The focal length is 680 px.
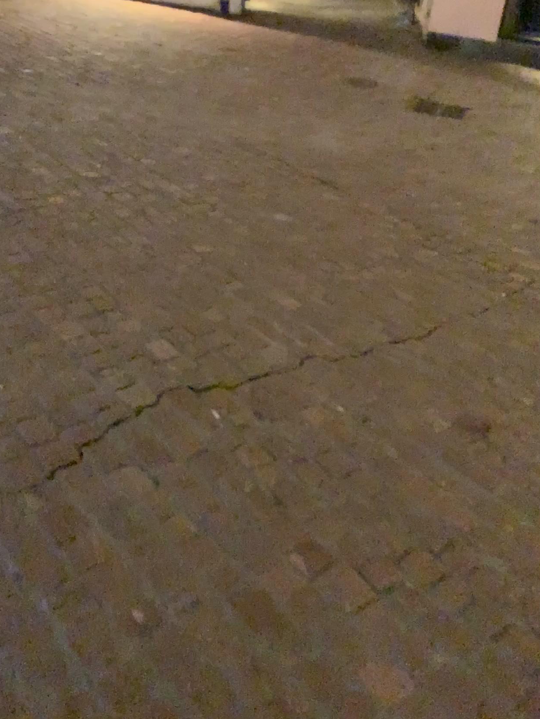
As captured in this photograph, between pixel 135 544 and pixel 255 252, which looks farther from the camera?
pixel 255 252

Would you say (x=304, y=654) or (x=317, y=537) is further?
(x=317, y=537)

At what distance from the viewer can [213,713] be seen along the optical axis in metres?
1.28

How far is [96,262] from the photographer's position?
9.03 feet

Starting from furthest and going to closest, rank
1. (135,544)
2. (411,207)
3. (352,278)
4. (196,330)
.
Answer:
(411,207) > (352,278) > (196,330) > (135,544)

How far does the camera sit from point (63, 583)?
4.81 feet

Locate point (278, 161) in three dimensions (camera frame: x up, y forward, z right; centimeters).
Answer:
(126, 432, 5)

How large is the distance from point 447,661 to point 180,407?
100cm

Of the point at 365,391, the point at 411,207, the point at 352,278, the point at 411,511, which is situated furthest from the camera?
the point at 411,207

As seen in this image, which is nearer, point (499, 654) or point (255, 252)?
point (499, 654)

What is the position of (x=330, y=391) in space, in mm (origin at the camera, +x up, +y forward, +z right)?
(-107, 2251, 198)

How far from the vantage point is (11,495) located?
164 centimetres

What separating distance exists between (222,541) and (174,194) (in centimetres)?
234

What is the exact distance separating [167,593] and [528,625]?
0.83 metres

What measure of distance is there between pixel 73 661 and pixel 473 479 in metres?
1.21

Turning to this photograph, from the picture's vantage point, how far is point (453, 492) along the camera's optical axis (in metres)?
1.94

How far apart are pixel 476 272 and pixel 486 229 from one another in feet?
2.13

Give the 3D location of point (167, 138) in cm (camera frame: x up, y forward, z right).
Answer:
(142, 435, -66)

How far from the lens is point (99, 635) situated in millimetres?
1377

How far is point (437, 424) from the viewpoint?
2.20 metres

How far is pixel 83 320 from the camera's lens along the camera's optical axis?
236cm

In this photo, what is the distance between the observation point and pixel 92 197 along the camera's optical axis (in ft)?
10.9

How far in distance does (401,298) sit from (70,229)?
4.84 ft
